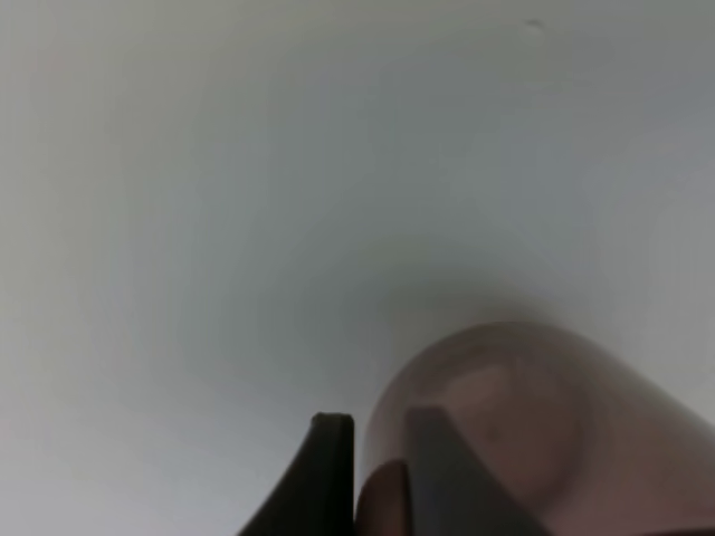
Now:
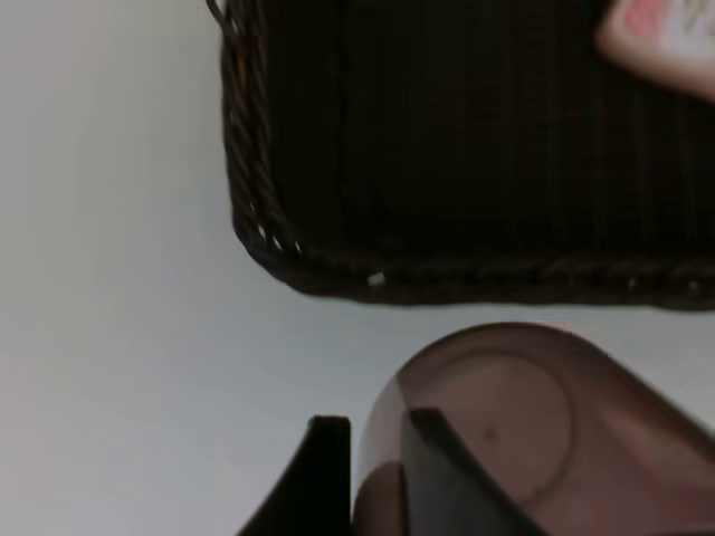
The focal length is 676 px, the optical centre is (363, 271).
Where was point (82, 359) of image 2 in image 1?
out of view
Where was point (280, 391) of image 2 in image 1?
[135, 222]
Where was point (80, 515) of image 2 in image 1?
out of view
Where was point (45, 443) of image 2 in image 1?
out of view
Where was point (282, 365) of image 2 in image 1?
[128, 161]
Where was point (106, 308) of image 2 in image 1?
out of view
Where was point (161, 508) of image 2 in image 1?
out of view
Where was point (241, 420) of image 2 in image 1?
[54, 296]
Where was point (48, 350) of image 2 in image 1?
out of view
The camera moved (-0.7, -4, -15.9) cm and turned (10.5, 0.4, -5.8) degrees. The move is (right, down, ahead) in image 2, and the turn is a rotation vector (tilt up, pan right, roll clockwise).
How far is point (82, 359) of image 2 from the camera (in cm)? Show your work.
In image 1: out of view, so can't triangulate
Depth by eye ~ 27.5 cm
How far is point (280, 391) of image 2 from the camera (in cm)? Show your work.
In image 1: (135, 222)
Lens distortion: small
Without the rotation = (135, 222) rotated by (-10.5, -0.4, 5.8) degrees = (129, 323)
Shift in x = 129 - 280 = -151 px
Pixels from centre = 129 - 363 = -234 px
Depth = (focal length * move right - pixels from centre * move ahead) / shift = (676 * (-0.7) - (-234) * (-15.9)) / (-151) = (-473.2 - 3720.6) / (-151) = -4193.8 / (-151) = 27.8 cm
